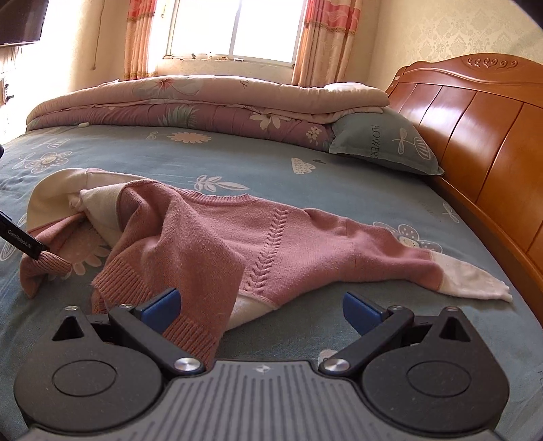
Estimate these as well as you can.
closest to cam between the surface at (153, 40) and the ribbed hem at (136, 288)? The ribbed hem at (136, 288).
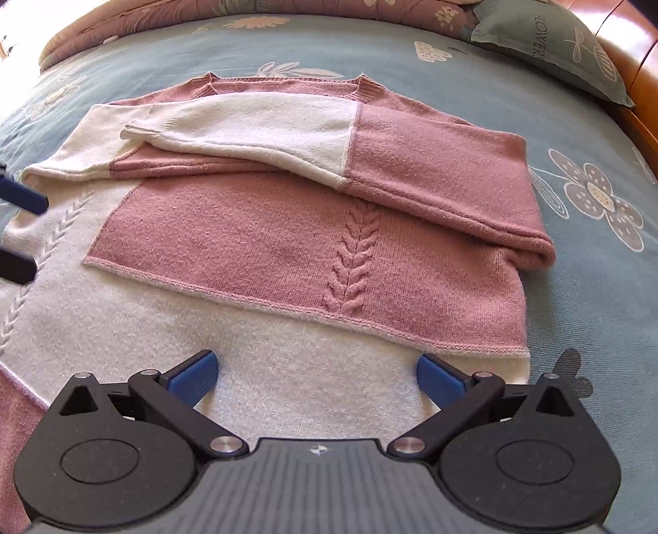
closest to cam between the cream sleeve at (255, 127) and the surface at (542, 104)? The cream sleeve at (255, 127).
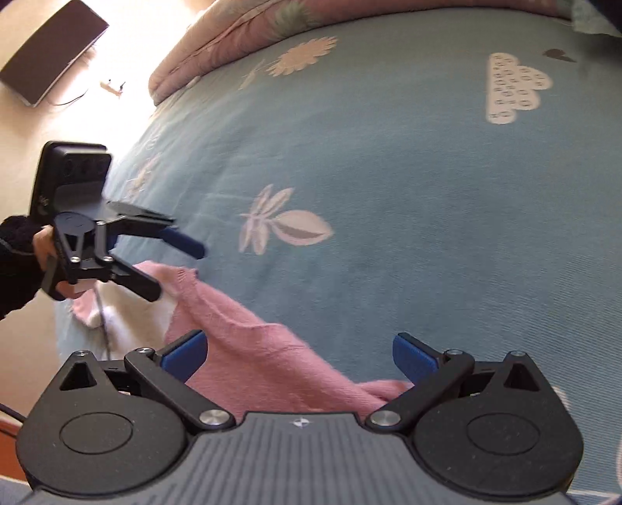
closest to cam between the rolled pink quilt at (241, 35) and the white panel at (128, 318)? The white panel.
